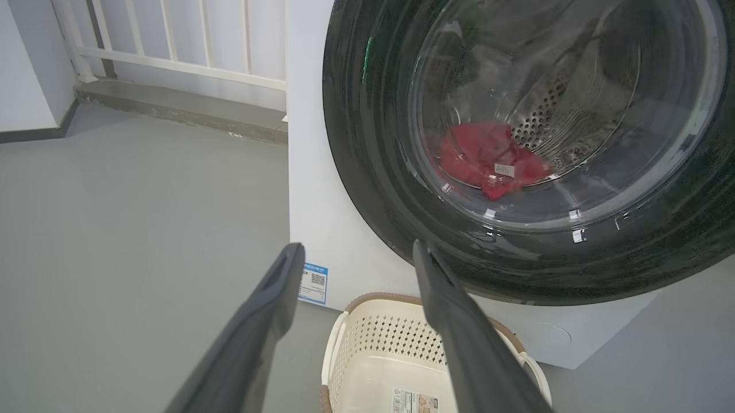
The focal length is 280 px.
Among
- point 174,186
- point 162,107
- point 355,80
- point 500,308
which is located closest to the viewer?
point 355,80

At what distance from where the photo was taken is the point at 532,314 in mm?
446

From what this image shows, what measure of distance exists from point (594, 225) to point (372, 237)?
28.9 centimetres

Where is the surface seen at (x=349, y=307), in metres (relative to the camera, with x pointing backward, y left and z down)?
(-0.423, 0.028, 0.163)

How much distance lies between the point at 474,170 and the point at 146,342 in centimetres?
61.7

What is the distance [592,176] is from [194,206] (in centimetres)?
86.9

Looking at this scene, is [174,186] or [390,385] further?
[174,186]

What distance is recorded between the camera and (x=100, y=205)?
713 millimetres

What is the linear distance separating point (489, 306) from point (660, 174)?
28.7 cm

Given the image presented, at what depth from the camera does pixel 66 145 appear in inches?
36.61

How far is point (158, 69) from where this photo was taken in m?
1.093

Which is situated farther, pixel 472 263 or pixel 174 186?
pixel 174 186

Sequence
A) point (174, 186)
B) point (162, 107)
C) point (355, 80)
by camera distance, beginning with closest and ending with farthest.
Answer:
point (355, 80) → point (174, 186) → point (162, 107)

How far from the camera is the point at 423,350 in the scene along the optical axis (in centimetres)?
49.4

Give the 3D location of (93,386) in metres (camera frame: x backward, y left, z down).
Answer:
(-0.388, 0.413, 0.282)

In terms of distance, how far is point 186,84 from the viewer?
1109 millimetres

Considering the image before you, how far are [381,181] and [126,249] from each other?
0.635m

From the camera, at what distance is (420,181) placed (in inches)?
14.44

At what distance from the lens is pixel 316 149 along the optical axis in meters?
0.366

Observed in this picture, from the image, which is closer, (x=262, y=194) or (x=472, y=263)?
(x=472, y=263)

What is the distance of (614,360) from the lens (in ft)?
1.793

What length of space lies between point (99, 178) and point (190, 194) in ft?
1.026

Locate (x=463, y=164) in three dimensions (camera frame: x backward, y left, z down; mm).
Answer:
(-440, -152, -57)
